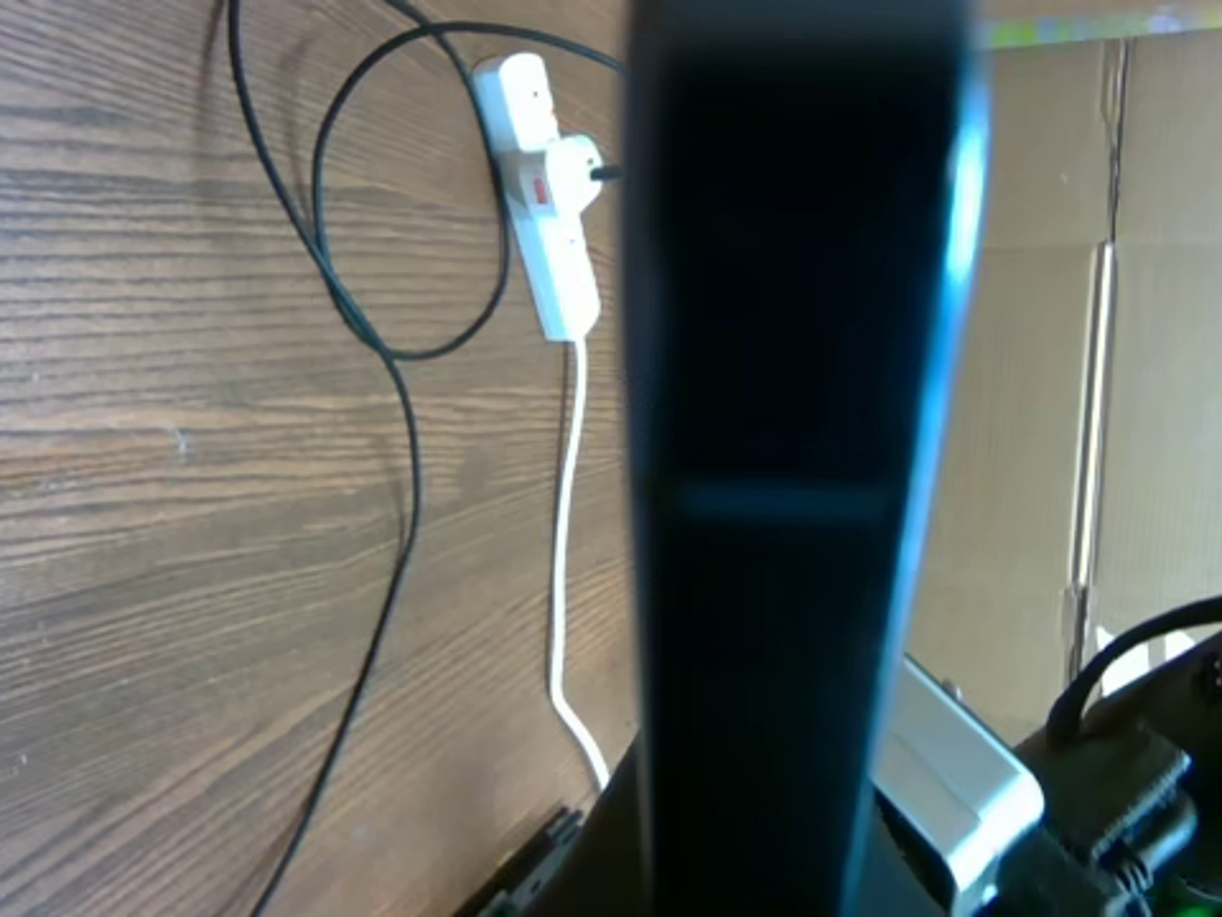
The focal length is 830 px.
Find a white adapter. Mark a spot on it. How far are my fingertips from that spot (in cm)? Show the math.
Where the fingertips would meet: pixel (691, 753), depth ~ 9.5 cm
White adapter: pixel (548, 161), depth ~ 55.4 cm
Ahead = object depth - fingertip depth = 55.4 - 9.5 = 45.9 cm
Right of the fingertips ~ -10.0 cm
Down from the fingertips ~ -23.4 cm
Straight-line distance = sqrt(ahead**2 + right**2 + down**2) = sqrt(45.9**2 + (-10.0)**2 + (-23.4)**2) = 52.5 cm
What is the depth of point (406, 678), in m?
0.523
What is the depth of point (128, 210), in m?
0.342
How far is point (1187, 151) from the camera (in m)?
0.867
